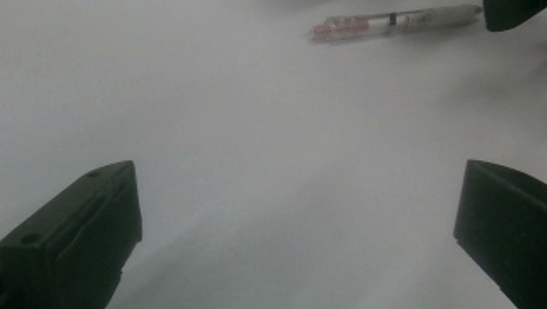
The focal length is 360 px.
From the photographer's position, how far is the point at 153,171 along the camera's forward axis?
14.1 cm

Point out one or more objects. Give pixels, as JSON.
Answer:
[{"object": "clear pen", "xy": [398, 22]}]

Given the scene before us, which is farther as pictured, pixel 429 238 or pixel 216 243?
pixel 429 238

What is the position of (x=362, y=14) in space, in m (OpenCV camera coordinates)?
(0.058, -0.093, 0.242)

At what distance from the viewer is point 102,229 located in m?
0.074

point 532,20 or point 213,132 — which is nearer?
point 213,132

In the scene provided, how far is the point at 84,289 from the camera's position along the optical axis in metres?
0.066

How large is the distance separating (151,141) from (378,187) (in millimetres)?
99

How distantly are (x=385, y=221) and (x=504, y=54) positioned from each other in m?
0.178

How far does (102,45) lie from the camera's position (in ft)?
0.570

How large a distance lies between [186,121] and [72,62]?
0.061 m

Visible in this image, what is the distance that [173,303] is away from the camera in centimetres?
11.6

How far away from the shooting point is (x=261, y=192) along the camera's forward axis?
0.146 m

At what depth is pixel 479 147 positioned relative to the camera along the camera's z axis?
190mm

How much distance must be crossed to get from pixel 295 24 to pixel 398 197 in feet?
0.398

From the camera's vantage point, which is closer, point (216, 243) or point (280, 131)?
point (216, 243)

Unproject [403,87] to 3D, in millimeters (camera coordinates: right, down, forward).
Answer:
(73, -37, 205)

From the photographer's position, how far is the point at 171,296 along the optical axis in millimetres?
117
